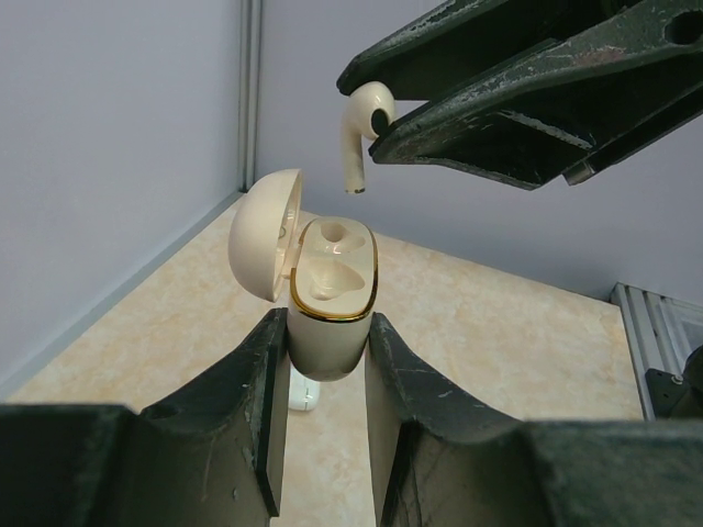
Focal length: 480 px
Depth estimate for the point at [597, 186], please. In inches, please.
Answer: 31.2 inches
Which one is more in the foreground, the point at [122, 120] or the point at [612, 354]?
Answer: the point at [122, 120]
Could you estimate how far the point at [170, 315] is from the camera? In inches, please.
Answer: 25.2 inches
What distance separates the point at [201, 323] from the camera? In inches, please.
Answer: 25.0 inches
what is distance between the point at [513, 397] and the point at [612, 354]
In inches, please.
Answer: 8.2 inches
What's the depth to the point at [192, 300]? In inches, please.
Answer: 26.4 inches
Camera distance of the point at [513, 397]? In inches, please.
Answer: 24.4 inches
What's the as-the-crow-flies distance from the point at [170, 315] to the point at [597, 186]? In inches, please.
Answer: 27.4 inches
